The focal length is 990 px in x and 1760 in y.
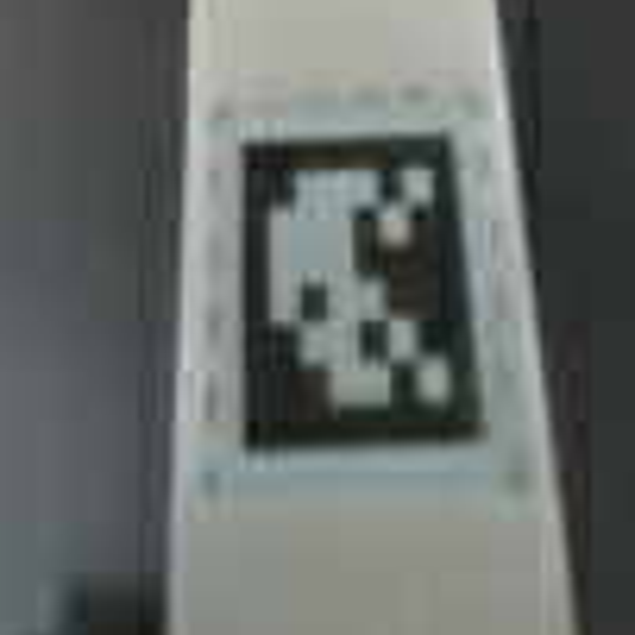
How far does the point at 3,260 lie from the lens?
28.0 cm

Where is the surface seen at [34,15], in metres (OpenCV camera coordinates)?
(-0.067, -0.040, 0.234)

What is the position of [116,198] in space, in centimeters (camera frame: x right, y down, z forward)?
(-5.5, -1.8, 26.8)

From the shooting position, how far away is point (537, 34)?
23.9 cm

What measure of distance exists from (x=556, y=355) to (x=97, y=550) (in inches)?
6.70

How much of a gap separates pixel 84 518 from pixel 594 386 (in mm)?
177

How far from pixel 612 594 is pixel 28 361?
0.745 ft

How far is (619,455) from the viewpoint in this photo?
337mm

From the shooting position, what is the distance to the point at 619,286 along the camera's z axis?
11.41 inches

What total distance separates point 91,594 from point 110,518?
38 mm

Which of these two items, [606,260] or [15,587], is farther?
[15,587]

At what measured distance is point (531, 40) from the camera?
24.0 centimetres

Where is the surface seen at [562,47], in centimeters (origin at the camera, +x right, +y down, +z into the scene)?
(5.9, -3.7, 24.1)

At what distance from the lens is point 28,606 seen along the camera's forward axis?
386mm

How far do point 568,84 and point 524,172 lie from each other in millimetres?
21

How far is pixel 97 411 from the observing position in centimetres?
31.8

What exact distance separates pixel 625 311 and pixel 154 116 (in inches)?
5.62

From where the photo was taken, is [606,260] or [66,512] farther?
[66,512]

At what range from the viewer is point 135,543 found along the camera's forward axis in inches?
14.31

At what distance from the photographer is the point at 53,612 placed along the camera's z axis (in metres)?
0.390
